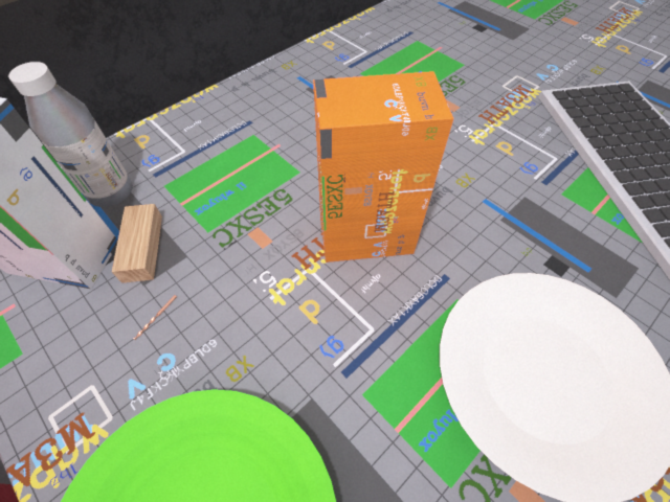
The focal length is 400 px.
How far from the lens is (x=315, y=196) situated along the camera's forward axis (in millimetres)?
460

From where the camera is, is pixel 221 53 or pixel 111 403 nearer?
pixel 111 403

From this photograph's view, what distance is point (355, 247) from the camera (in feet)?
1.29

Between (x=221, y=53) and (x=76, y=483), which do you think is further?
(x=221, y=53)

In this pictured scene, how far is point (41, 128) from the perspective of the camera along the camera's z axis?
1.190ft

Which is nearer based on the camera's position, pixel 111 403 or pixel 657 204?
pixel 111 403

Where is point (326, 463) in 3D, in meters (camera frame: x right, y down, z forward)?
(-0.007, 0.164, 0.309)

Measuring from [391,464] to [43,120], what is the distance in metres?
0.42

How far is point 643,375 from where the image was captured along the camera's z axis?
33.3 centimetres

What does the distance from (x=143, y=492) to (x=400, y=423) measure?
0.655 ft

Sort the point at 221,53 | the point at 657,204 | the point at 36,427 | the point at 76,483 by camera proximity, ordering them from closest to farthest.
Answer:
1. the point at 76,483
2. the point at 36,427
3. the point at 657,204
4. the point at 221,53

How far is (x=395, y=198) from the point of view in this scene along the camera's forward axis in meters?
0.34

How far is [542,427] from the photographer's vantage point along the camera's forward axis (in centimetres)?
31.9

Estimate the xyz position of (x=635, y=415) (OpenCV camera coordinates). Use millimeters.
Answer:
(239, 131, 318)

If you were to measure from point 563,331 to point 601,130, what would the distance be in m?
0.29

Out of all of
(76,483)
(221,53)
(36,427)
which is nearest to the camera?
(76,483)

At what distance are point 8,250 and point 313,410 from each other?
0.30 metres

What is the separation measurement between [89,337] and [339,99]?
30.5cm

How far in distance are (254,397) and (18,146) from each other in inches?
10.07

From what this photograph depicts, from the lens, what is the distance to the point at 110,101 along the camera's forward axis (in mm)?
661

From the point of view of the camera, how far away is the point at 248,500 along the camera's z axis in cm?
29.2

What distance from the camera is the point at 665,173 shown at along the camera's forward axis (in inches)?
17.98

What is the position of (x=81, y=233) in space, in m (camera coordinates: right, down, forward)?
(-0.233, -0.016, 0.368)
